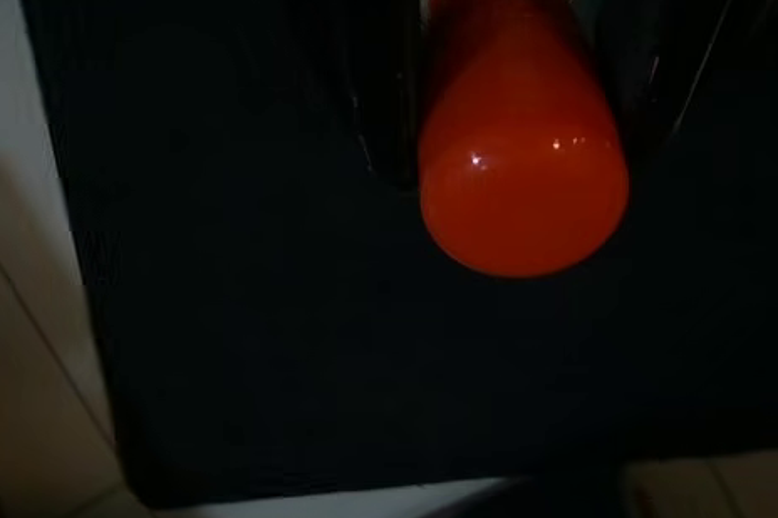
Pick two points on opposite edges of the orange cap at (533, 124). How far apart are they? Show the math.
Real size ≈ 2.1 cm
Edges: (425, 124), (614, 124)
Size in the image = 614 - 425 = 189 px
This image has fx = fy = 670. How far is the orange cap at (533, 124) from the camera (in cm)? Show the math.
Depth = focal length × real size / size in the image = 670 × 2.1 / 189 = 7.4 cm
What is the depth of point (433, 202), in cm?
7.4
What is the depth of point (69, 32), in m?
0.691
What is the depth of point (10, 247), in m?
0.754
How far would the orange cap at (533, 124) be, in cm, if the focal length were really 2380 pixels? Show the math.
Depth = focal length × real size / size in the image = 2380 × 2.1 / 189 = 26.4 cm
